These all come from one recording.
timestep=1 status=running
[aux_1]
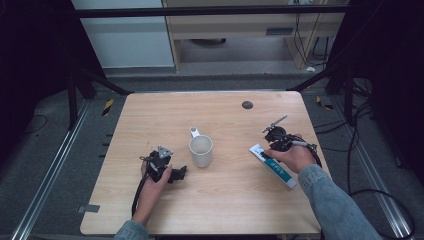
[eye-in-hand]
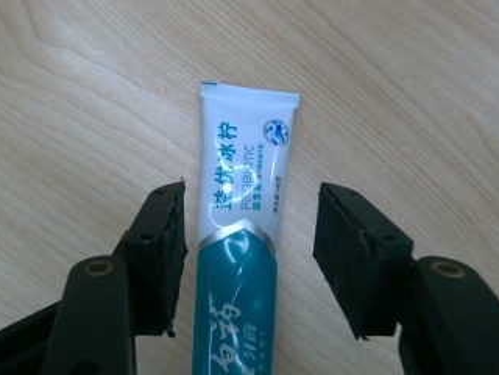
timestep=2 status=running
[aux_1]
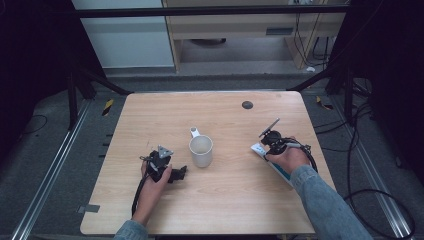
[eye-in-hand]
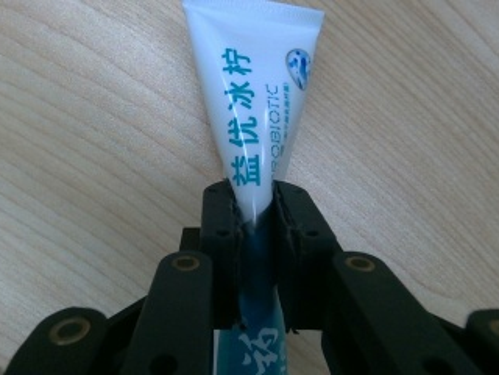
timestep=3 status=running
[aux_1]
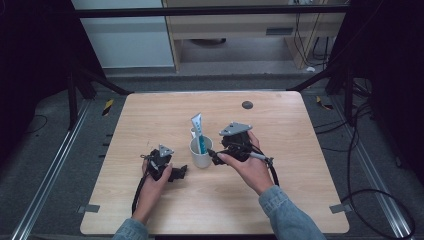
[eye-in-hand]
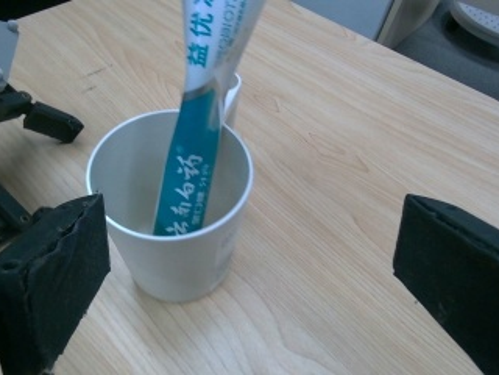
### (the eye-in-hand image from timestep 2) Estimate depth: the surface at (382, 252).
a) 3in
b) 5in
b

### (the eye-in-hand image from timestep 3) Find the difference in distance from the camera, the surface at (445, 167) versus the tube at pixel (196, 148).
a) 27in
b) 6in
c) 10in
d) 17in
b

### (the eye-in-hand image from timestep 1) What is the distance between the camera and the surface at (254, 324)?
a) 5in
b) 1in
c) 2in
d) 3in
a

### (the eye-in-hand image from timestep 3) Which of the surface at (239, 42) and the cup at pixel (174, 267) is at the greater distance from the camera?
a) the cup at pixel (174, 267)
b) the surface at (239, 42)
a

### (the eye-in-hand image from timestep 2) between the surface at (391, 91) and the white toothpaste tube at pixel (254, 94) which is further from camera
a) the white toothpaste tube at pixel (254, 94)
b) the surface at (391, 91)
b

